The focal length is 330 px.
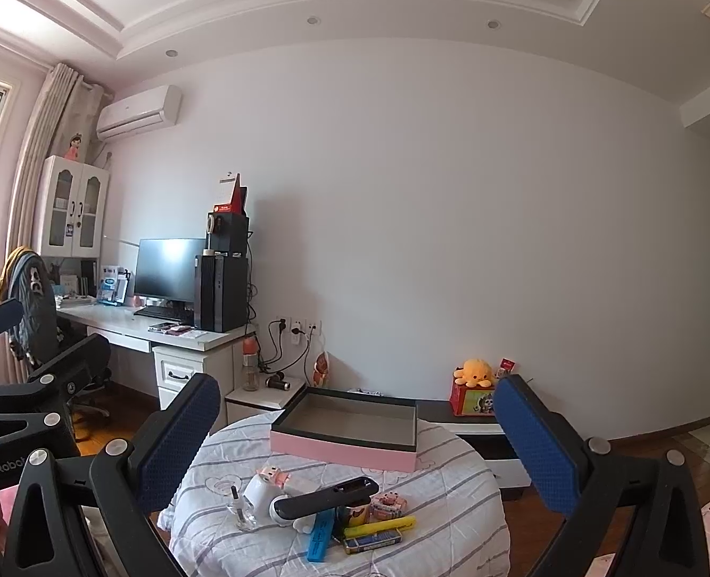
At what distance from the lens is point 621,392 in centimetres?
151.6

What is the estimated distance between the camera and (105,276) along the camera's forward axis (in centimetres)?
193.5

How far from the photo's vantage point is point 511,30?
1352 millimetres

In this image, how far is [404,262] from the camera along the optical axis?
1692 millimetres

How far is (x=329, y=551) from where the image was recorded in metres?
0.325

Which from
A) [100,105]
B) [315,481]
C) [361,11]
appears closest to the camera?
[315,481]

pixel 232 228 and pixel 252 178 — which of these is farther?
pixel 252 178

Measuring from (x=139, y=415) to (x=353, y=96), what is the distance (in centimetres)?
246.4

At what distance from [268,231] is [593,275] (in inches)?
74.87

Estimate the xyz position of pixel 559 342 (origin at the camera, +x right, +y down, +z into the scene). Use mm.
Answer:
(1158, 309, 1584)

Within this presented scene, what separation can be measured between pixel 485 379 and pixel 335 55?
2.081 metres

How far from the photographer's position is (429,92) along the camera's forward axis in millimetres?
1643

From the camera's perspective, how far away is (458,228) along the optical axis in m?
1.650

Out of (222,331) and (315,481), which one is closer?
(315,481)

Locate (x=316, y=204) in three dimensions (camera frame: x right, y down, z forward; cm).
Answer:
(-21.0, -45.6, 174.5)

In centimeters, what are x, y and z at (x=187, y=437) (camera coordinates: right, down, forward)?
(-5.1, 4.6, 8.3)

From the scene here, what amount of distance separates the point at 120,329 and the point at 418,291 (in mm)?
1558

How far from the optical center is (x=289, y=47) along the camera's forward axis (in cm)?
174.6

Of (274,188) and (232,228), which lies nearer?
(232,228)

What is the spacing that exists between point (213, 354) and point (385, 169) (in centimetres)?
127.6

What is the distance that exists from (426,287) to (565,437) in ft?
5.382

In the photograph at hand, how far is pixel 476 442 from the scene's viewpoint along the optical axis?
1.302 m

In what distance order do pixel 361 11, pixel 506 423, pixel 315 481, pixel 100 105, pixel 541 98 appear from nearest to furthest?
pixel 506 423 < pixel 315 481 < pixel 361 11 < pixel 541 98 < pixel 100 105
